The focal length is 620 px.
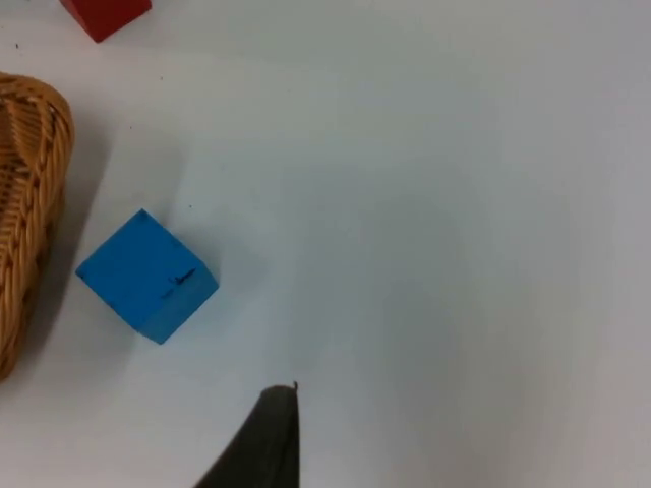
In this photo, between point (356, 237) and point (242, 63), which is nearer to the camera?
point (356, 237)

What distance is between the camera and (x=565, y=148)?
0.399 meters

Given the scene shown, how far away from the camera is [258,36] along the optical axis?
1.419 ft

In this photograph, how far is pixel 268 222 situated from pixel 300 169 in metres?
0.042

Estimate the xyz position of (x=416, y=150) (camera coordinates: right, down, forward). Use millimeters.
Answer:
(60, -72, 402)

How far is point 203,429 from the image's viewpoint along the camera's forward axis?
35.0 cm

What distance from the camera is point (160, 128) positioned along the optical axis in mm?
412

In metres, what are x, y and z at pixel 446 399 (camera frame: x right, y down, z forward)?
(0.069, 0.078, 0.352)

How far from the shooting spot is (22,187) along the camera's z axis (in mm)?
388

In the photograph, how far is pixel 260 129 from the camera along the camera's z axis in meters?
0.409

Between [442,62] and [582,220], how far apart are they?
14.0 cm

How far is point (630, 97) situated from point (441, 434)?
9.96 inches

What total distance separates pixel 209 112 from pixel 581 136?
243 mm

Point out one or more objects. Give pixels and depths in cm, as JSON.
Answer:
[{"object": "blue cube", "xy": [149, 273], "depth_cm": 32.7}]

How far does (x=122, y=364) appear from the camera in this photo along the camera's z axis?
363 millimetres

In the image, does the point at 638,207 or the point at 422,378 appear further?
the point at 638,207

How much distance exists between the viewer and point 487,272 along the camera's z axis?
37.5 cm

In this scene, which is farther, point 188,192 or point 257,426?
point 188,192
